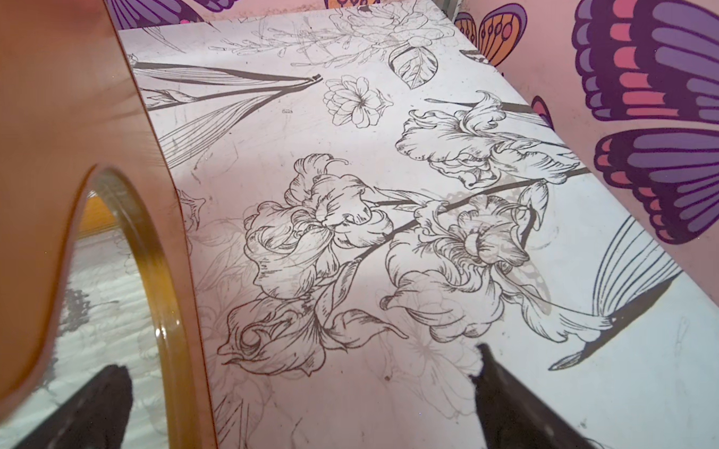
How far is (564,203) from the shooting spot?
260 mm

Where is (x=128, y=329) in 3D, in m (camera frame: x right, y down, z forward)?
(-0.119, 0.050, 0.172)

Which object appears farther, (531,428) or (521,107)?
(521,107)

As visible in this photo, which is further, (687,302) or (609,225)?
(609,225)

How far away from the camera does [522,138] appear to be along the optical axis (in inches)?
11.46

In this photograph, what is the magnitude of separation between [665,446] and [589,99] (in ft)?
0.783

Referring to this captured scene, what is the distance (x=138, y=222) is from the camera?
0.376ft

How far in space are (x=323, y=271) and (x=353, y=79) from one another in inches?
7.05

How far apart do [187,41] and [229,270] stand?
0.823ft

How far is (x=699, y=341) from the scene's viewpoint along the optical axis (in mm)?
218

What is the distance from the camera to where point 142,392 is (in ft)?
0.525

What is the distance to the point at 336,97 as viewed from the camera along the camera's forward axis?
11.63 inches

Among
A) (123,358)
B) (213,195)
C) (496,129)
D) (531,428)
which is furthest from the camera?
(496,129)

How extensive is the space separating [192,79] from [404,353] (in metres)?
0.265

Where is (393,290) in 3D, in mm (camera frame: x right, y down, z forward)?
(16, 32, 208)

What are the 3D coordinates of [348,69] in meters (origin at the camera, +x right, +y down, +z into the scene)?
(-0.012, -0.133, 0.319)

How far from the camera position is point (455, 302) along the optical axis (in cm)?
21.0

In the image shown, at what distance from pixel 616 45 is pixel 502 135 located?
0.105 metres

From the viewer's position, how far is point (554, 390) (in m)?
0.194

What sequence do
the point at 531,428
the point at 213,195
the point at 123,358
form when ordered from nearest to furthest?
the point at 531,428 → the point at 123,358 → the point at 213,195

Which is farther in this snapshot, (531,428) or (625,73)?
(625,73)

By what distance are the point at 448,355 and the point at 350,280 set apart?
0.192 ft

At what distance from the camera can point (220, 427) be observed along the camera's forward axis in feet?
0.526
